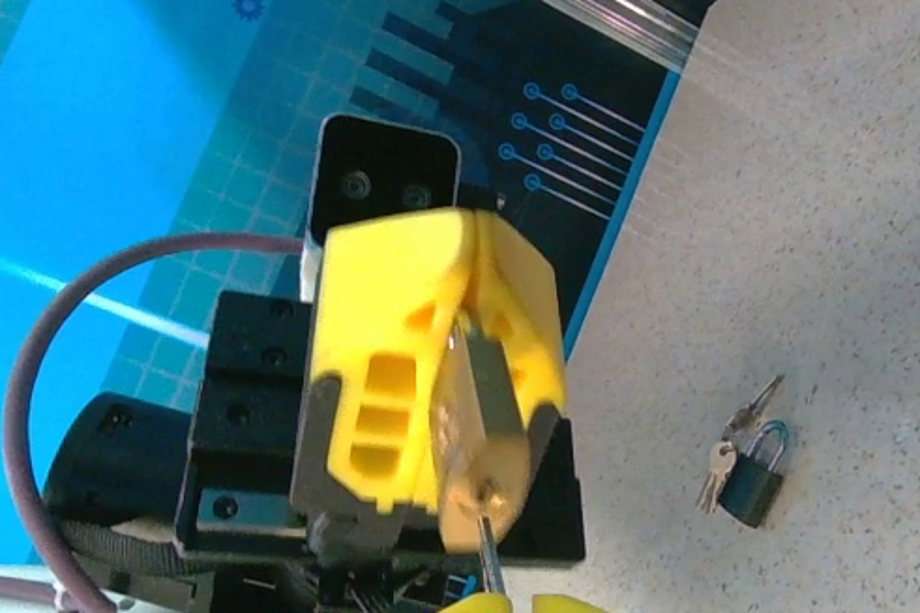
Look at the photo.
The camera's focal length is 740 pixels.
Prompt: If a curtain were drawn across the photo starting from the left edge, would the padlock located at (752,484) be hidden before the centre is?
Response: no

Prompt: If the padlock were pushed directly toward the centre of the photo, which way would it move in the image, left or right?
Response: left

